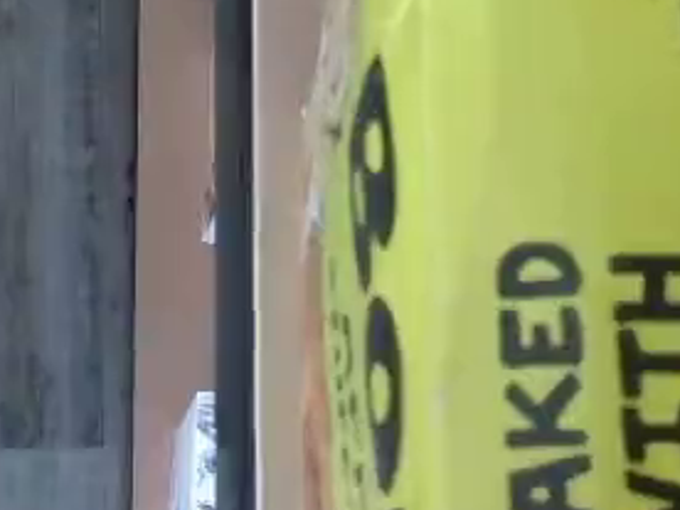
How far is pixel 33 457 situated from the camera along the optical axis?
0.969 metres

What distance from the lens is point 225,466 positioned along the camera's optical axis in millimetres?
308

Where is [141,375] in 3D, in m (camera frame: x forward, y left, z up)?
(0.923, 0.123, -0.075)

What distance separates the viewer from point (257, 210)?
0.928ft

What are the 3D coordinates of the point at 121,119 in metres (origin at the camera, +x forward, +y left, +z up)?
(1.034, 0.153, 0.095)

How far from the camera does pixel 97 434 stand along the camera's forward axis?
0.981 metres

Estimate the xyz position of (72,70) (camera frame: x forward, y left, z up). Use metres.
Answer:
(1.034, 0.188, 0.130)

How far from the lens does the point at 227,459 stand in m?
0.308

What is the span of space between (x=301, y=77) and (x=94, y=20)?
0.787 metres

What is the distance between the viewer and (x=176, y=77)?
970 millimetres

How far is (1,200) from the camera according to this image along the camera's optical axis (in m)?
1.003

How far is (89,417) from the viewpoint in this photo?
3.223ft

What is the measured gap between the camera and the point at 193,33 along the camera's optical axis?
980 millimetres
